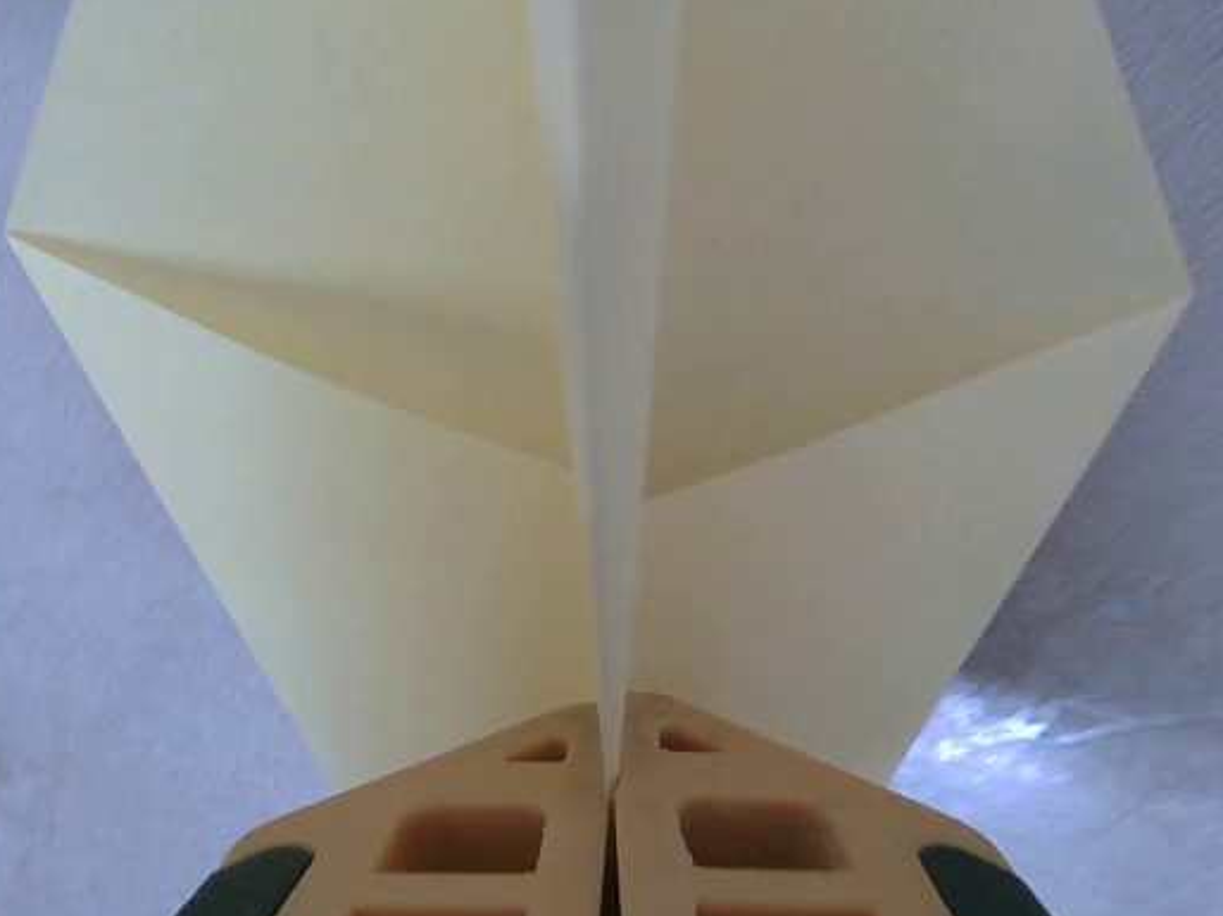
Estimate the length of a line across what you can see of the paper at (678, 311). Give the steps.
True size ~ 9.5 cm
Edge pixels: (53, 311), (1178, 311)
Size in the image = 1178 - 53 = 1125 px
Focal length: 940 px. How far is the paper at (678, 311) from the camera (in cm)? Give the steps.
Distance from the camera = focal length * true size / size in the image = 940 * 9.5 / 1125 = 7.9 cm
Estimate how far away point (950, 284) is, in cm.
7.7
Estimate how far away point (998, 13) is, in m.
0.078
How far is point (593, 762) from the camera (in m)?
0.076
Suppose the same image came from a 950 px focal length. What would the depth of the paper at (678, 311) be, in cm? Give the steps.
Distance from the camera = focal length * true size / size in the image = 950 * 9.5 / 1125 = 8.0 cm
